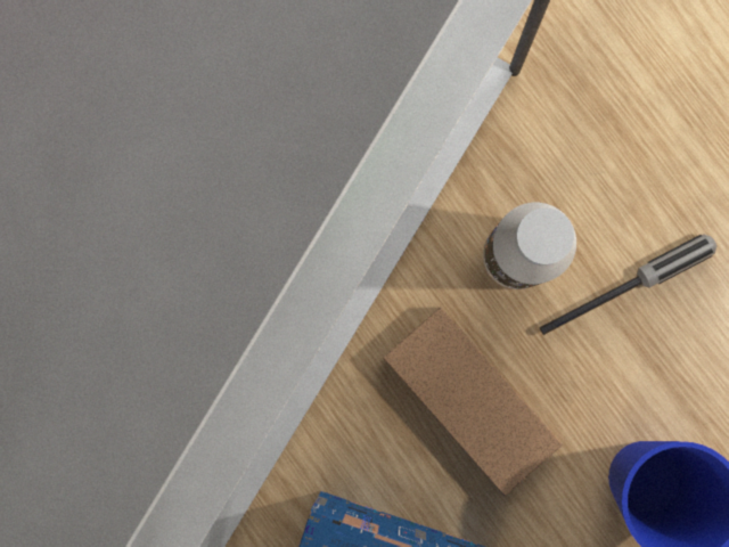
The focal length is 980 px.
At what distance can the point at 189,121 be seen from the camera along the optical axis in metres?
0.238

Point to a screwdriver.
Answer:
(647, 276)

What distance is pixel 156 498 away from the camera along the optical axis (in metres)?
0.236

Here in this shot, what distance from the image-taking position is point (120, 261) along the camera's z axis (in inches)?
9.32

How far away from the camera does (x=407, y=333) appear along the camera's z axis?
0.662m

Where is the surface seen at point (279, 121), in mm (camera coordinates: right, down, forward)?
(-20, -37, 237)

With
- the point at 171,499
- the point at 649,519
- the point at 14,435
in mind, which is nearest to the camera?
the point at 14,435

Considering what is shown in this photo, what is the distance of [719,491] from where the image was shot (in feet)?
1.915

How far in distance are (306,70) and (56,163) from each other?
0.065m

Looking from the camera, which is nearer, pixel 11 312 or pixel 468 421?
pixel 11 312

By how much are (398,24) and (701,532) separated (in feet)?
1.478

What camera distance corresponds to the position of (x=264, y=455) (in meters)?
0.656

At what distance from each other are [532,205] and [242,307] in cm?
35.0

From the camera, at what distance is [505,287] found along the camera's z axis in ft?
2.168

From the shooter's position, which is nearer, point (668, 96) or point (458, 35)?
point (458, 35)

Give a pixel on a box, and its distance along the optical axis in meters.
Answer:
[473, 401], 0.637 meters

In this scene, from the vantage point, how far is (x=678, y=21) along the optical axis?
664 millimetres

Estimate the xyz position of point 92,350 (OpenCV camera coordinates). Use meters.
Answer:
(-0.065, 0.018, 0.236)

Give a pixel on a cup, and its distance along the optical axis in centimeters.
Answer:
[672, 494], 64.4 centimeters

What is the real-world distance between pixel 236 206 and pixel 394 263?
42.6 centimetres

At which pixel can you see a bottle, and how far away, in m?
[530,246], 0.522 m
